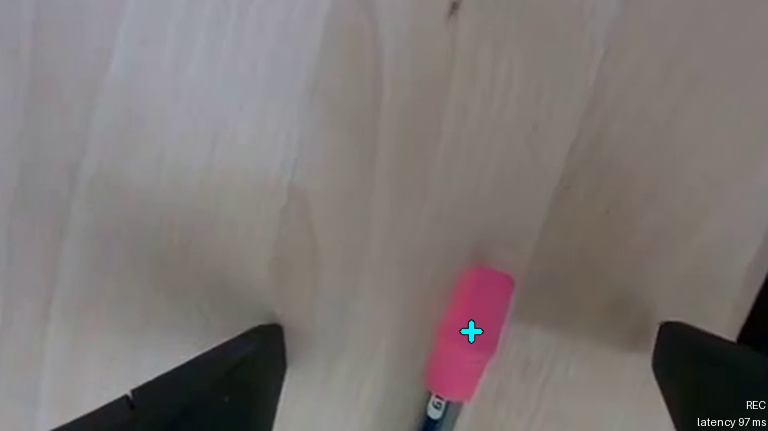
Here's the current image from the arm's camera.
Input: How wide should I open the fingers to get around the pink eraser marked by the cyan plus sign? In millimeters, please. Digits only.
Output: 12
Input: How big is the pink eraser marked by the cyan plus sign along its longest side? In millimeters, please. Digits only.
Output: 27
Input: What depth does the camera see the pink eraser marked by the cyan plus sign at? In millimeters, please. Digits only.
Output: 107
